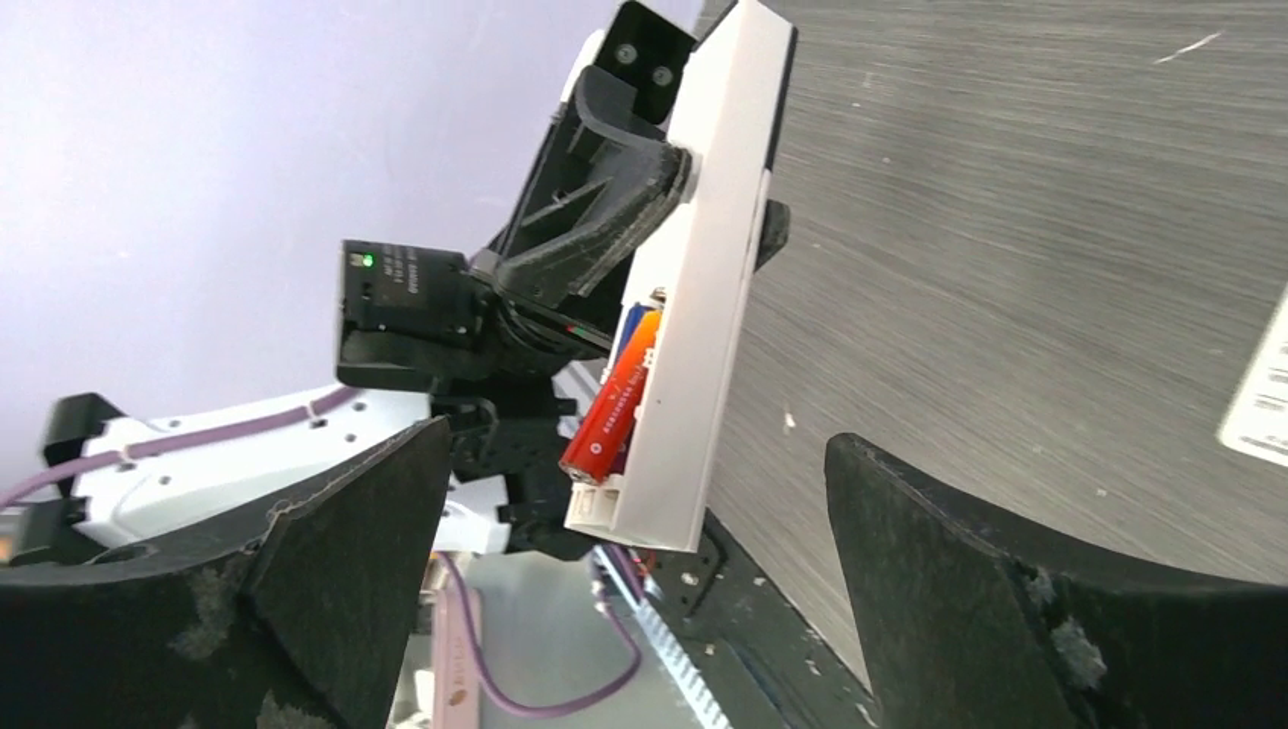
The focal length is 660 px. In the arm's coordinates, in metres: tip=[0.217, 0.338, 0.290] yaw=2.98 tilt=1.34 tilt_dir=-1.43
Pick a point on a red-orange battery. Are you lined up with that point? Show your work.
Red-orange battery: pixel (609, 416)
Where the gripper would land, going straight down: (634, 441)
Error right in the picture ~ 0.003 m
Error up in the picture ~ 0.004 m
Picture right, in the arm's axes = (cos(yaw), sin(yaw)) = (cos(2.98), sin(2.98)) = (-0.987, 0.161)
Picture up, in the arm's axes = (-sin(yaw), cos(yaw)) = (-0.161, -0.987)
Move = error right * picture right + error up * picture up = 0.003 * (-0.987, 0.161) + 0.004 * (-0.161, -0.987) = (-0.004, -0.003) m
Target = tip + move = (0.217, 0.338) + (-0.004, -0.003) = (0.213, 0.335) m
Distance to move = sqrt((-0.004)**2 + (-0.003)**2) = 0.005 m
Lined up (within 0.02 m)? 0.005 < 0.02, so yes
